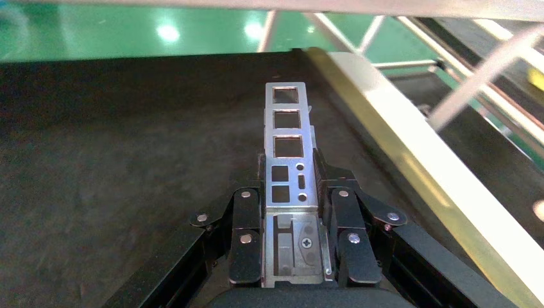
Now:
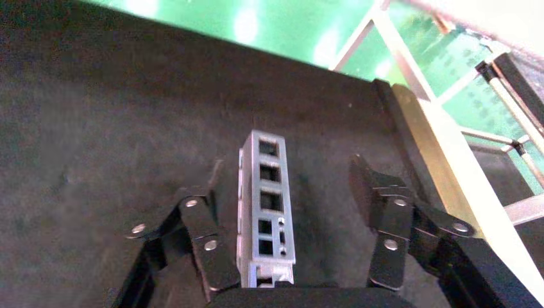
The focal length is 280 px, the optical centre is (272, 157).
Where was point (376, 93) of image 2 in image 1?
[295, 59]
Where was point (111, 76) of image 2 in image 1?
[79, 114]
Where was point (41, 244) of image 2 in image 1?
[84, 243]
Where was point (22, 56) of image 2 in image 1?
[2, 121]
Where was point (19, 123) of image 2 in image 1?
[28, 170]
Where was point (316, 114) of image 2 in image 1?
[251, 92]
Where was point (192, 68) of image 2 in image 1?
[139, 88]
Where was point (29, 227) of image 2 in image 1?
[71, 235]
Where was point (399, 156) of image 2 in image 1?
[327, 104]
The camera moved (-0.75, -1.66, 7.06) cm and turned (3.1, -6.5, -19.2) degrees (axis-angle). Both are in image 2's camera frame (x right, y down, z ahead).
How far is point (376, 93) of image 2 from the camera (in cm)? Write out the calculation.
Match in image 1: (295, 59)
Lens distortion: small
Corrected for the turn = (295, 59) rotated by (-3.1, 6.5, 19.2) degrees = (355, 92)
Shift in x = 355 - 376 = -21 px
Pixels from centre = 355 - 272 = 83 px
Depth = (focal length * move right - pixels from centre * move ahead) / shift = (280 * (-0.75) - 83 * 7.06) / (-21) = (-210 - 585.98) / (-21) = -795.98 / (-21) = 37.9 cm
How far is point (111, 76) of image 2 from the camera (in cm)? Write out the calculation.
Match in image 1: (79, 114)
Lens distortion: small
Corrected for the turn = (79, 114) rotated by (-3.1, 6.5, 19.2) degrees = (144, 80)
Shift in x = 144 - 111 = 33 px
Pixels from centre = 144 - 272 = -128 px
Depth = (focal length * move right - pixels from centre * move ahead) / shift = (280 * (-0.75) - (-128) * 7.06) / 33 = (-210 - (-903.68)) / 33 = 693.68 / 33 = 21.0 cm
